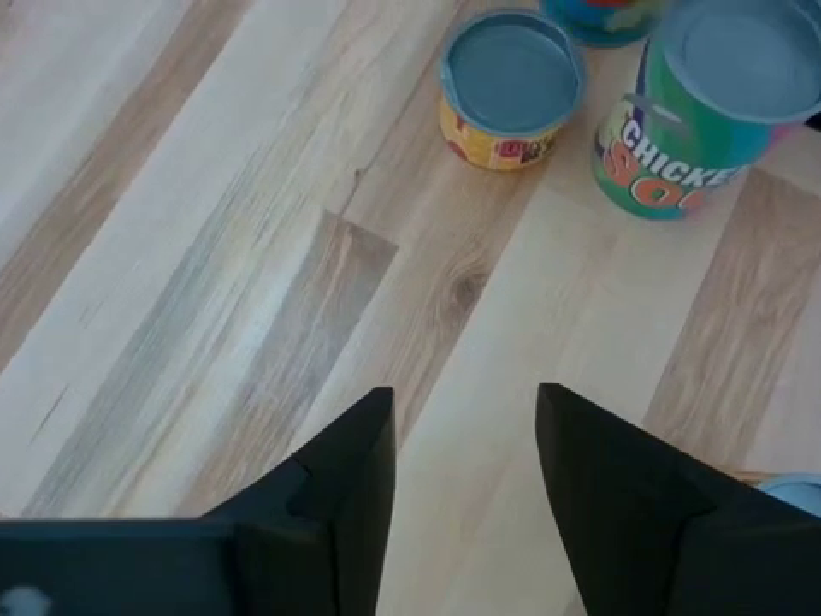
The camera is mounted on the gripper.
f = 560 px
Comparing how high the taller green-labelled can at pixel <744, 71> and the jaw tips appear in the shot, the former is higher.
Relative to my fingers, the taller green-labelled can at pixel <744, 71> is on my right.
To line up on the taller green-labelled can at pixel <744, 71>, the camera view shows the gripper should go up.
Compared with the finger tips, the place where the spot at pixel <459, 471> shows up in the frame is lower.
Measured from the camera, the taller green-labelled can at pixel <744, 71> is 19 centimeters away.
